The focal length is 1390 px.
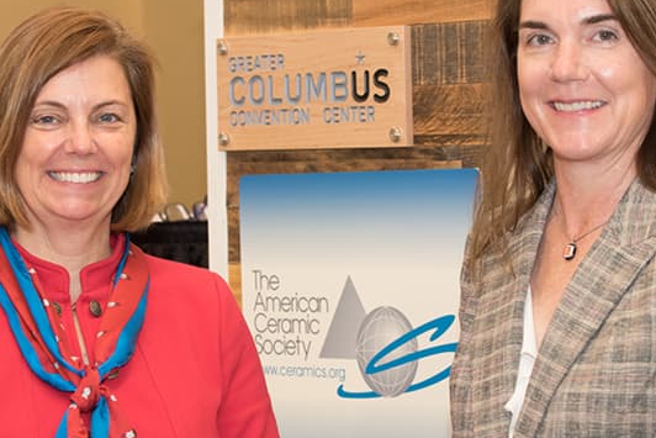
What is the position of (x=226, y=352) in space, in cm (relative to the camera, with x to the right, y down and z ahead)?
(-15, 20, 210)

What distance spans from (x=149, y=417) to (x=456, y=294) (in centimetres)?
83

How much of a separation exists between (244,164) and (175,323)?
0.80 meters

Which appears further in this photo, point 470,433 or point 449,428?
point 449,428

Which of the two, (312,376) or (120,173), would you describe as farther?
(312,376)

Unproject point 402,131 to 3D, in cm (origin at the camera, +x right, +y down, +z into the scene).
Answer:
(14, -17, 265)

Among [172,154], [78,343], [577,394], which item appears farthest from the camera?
[172,154]

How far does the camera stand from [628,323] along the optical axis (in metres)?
1.68

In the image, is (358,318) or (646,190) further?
(358,318)

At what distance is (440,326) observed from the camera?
2.62 m

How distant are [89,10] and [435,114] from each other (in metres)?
0.79

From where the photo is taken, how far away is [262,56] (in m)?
2.78

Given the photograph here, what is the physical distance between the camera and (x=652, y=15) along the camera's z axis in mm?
1744

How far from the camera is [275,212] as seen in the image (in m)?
2.78

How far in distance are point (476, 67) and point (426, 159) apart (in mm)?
199

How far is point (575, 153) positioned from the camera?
180 cm

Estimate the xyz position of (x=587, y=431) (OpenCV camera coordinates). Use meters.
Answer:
(0.31, 0.26, 1.67)

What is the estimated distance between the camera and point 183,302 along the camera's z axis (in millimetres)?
2112

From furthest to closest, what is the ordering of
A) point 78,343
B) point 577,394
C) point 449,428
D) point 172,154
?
point 172,154
point 449,428
point 78,343
point 577,394

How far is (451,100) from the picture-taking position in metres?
2.64

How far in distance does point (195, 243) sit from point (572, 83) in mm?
1752

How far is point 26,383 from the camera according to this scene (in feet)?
6.28

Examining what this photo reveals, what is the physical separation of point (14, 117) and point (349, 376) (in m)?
0.97
